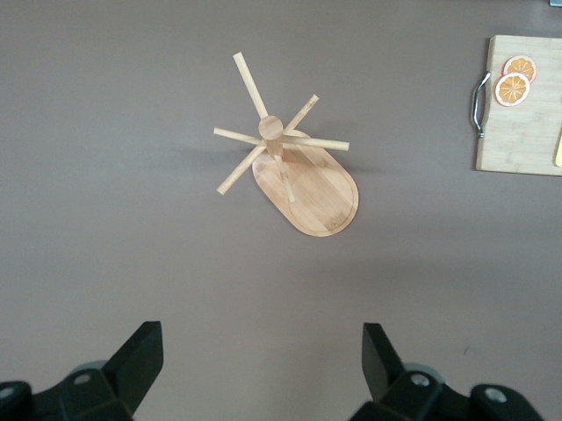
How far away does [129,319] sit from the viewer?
654 millimetres

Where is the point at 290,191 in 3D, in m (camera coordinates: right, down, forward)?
(0.012, -0.041, 0.616)

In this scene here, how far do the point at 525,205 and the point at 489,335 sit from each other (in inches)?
10.27

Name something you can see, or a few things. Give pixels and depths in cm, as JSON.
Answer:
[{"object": "mug tree", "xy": [299, 175], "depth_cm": 61.9}]

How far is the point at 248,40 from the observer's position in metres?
0.608

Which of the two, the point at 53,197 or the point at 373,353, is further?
the point at 53,197

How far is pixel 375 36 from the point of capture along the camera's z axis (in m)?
0.609

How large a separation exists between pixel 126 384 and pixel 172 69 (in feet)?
1.985

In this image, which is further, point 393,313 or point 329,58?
point 393,313

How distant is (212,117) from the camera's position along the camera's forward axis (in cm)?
61.9

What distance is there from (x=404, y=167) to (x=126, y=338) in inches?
24.51

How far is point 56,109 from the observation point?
615mm

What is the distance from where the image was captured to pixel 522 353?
664 mm

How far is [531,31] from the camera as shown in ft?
1.994

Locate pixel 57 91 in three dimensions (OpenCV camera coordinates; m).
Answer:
(-0.411, -0.223, 0.612)

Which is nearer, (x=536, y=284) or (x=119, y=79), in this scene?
(x=119, y=79)

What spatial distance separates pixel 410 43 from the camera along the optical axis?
0.610 metres

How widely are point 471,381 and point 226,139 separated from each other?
672mm
